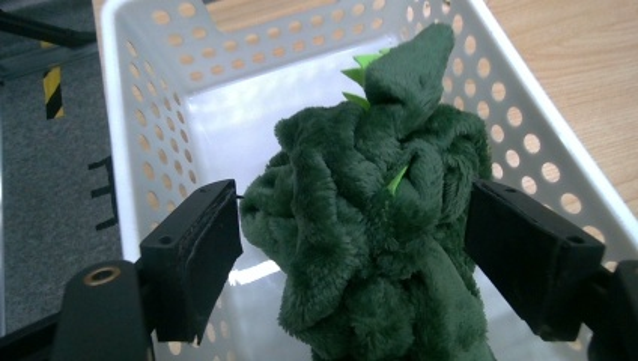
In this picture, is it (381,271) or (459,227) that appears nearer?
(381,271)

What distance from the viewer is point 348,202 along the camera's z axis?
10.5 cm

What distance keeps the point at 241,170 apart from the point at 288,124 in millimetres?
65

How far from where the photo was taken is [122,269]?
0.063 m

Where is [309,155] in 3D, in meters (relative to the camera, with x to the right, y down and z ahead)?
(-0.004, -0.009, 0.113)

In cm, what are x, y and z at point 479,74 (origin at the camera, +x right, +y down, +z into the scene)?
(7.7, -5.1, 15.7)

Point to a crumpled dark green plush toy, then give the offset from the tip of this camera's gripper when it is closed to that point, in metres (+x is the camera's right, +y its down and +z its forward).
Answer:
(369, 232), offset (0.006, 0.008, -0.014)

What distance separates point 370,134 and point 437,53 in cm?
4.7

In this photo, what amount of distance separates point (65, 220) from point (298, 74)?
894 millimetres

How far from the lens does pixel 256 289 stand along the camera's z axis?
0.180 m

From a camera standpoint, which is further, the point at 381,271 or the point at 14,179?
the point at 14,179

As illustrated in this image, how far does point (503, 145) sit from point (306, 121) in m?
0.096

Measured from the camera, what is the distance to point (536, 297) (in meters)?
0.072

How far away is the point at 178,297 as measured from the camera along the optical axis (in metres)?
0.067

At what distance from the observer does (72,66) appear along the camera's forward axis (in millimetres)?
979

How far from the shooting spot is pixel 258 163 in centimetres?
20.6

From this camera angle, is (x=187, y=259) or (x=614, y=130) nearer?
(x=187, y=259)

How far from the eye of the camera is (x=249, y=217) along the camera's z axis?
161mm
